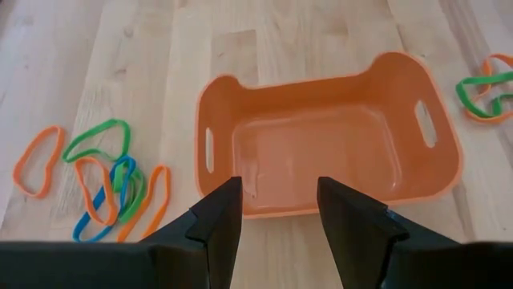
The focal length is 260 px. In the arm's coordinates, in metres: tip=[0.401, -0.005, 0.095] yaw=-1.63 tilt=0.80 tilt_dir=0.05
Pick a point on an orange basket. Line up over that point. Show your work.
Orange basket: pixel (337, 104)
Spot straight below the gripper: (287, 227)
Error right in the picture ≈ 0.046 m
Error up in the picture ≈ 0.097 m
Picture right, in the arm's axes = (cos(yaw), sin(yaw)) = (cos(-1.63), sin(-1.63)) = (-0.059, -0.998)
Picture up, in the arm's axes = (-sin(yaw), cos(yaw)) = (0.998, -0.059)
Move = error right × picture right + error up × picture up = 0.046 × (-0.059, -0.998) + 0.097 × (0.998, -0.059) = (0.094, -0.052) m
Goal = tip + move = (0.401, -0.005) + (0.094, -0.052) = (0.495, -0.057) m
Length of the move = √(0.094² + (-0.052)²) = 0.107 m
Lined up before moving (within 0.02 m)? 0.107 ≥ 0.02, so no
